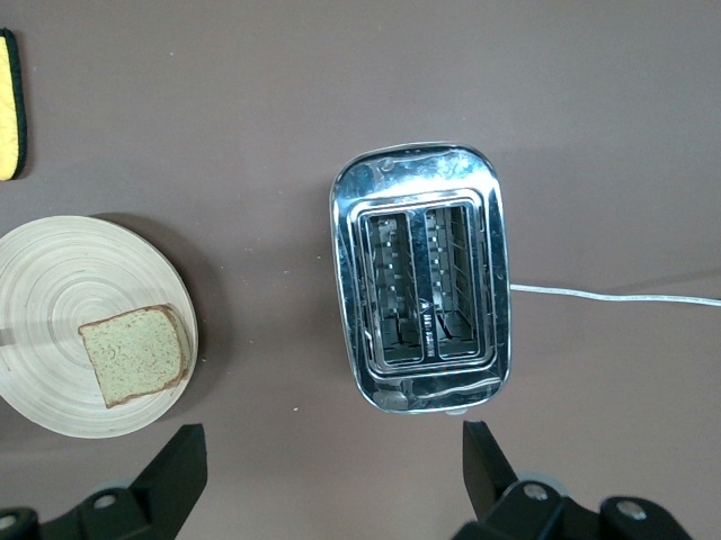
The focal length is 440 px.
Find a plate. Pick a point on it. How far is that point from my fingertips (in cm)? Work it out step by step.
Where the fingertips would meet: at (334, 430), depth ≈ 16.4 cm
Plate: at (73, 270), depth ≈ 57.5 cm
Forward = object depth - fingertip depth = 57.5 - 16.4 = 41.1 cm
Right of the fingertips ≈ -37.5 cm
Down from the fingertips ≈ -6.1 cm
Distance = sqrt(forward^2 + right^2 + down^2) = sqrt(41.1^2 + (-37.5)^2 + (-6.1)^2) = 56.0 cm
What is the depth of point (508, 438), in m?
0.601
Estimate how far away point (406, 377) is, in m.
0.403
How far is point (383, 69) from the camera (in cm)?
53.0
